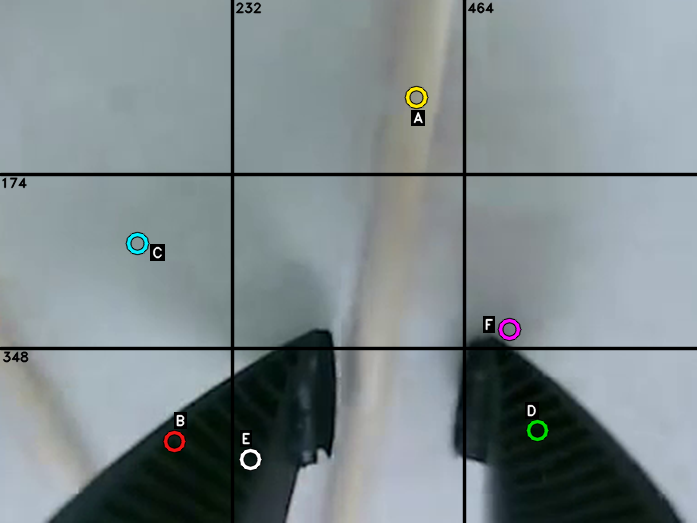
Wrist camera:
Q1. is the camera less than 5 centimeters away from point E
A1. Nope

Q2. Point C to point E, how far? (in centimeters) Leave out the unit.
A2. 3.9

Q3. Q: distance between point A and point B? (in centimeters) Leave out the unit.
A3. 5.6

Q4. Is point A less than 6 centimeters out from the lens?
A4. Nope

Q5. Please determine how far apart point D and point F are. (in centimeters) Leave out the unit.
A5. 2.4

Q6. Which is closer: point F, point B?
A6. point B

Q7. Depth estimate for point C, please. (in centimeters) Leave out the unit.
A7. 12.4

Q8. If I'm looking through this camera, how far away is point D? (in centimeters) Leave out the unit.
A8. 10.6

